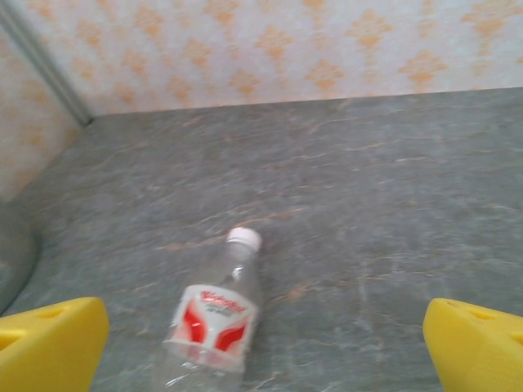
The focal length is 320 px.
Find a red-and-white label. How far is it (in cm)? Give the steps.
Location: (215, 318)
Edge pixels: (174, 313), (251, 337)
Span in the image = √((251 - 174)² + (337 - 313)²) = 81 px
True span ≈ 6.3 cm
Depth = focal length × true span / span in the image = 320 × 6.3 / 81 = 24.9 cm
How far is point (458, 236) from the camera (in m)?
0.303
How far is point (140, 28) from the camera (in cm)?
54.9
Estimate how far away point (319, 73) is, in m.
0.509
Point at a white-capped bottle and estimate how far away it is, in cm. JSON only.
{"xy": [200, 357], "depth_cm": 22.6}
